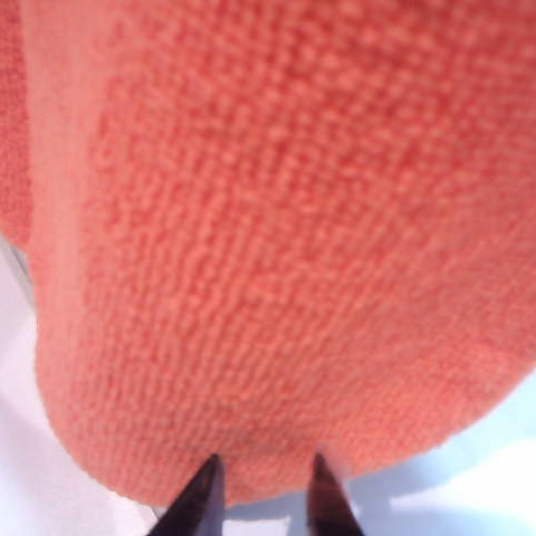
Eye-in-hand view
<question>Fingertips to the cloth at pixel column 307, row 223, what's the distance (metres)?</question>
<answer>0.057 metres</answer>
